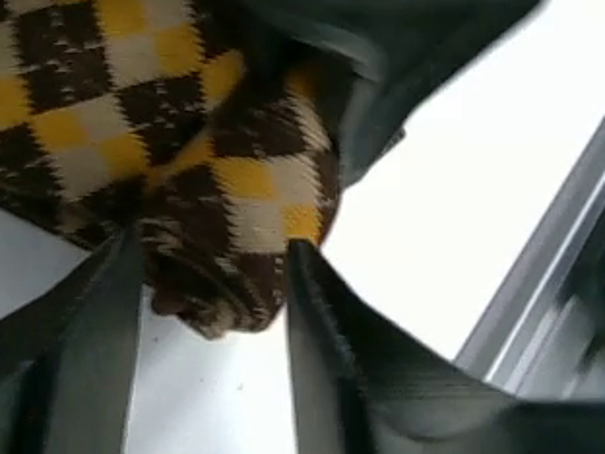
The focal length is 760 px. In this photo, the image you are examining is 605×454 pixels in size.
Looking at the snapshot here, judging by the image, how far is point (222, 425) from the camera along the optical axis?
0.217 m

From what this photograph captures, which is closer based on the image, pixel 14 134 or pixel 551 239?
pixel 14 134

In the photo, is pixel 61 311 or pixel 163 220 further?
pixel 163 220

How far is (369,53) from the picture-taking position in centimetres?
13.0

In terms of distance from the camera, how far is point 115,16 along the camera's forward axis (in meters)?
0.182

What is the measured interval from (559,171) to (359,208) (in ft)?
0.414

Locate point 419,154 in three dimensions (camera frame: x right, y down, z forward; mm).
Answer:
(43, -27, 283)

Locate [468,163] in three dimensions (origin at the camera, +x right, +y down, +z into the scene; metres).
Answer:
(0.064, -0.025, 0.301)

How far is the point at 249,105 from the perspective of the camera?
7.50 inches

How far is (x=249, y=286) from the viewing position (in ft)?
0.573

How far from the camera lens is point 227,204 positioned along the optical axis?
175 mm

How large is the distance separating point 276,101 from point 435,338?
126 millimetres

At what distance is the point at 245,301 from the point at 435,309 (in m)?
0.122

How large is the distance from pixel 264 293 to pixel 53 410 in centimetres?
9.6

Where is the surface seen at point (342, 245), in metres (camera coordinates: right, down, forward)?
(0.013, 0.006, 0.253)

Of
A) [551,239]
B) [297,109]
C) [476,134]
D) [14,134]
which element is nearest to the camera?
[14,134]

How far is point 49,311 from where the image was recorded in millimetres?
101

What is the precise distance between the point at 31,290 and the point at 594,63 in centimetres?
29.6

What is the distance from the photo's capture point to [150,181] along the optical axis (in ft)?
0.610

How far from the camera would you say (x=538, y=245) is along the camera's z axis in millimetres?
327

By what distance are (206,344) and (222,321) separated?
38 mm

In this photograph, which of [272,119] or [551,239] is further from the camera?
[551,239]

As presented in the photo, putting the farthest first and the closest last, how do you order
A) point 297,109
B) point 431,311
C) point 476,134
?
point 476,134 → point 431,311 → point 297,109
